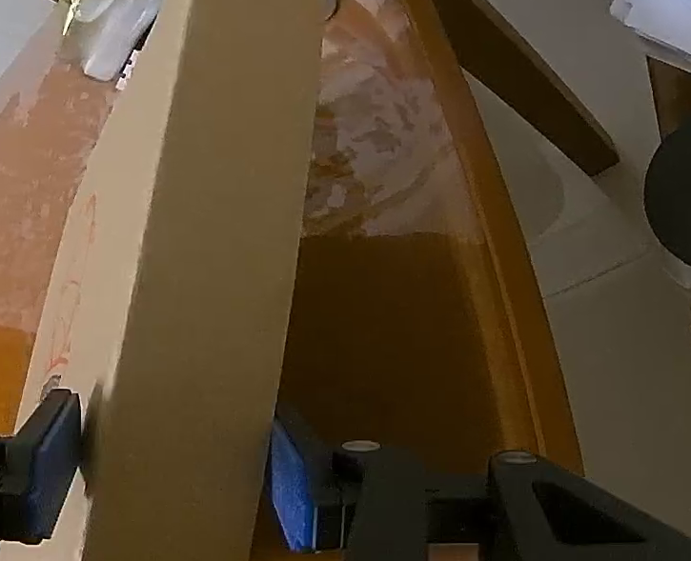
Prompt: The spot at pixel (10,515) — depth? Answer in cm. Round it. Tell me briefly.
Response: Close to 8 centimetres.

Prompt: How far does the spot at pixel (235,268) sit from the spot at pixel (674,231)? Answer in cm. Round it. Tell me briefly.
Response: Around 35 centimetres.

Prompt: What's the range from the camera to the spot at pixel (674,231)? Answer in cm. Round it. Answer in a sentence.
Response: It's 40 centimetres away.

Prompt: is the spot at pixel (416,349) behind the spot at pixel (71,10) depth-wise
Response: no

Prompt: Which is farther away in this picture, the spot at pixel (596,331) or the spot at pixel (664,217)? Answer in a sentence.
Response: My answer is the spot at pixel (596,331).

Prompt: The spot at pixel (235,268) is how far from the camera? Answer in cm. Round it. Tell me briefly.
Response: Roughly 12 centimetres from the viewpoint.

